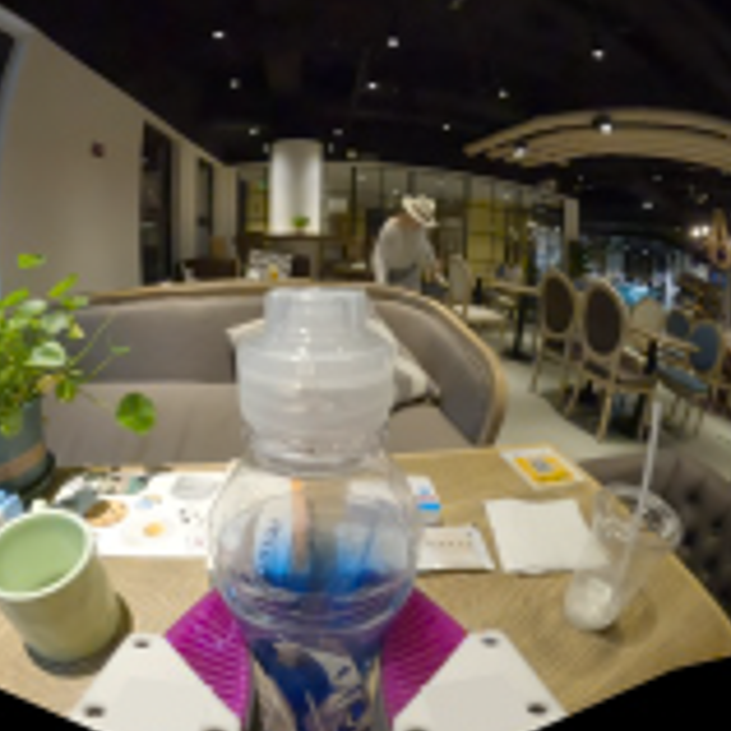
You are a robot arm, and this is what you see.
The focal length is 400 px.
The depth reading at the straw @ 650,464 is 24.6 cm.
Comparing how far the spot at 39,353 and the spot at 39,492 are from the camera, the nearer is the spot at 39,353.
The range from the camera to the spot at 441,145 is 552.0 cm.
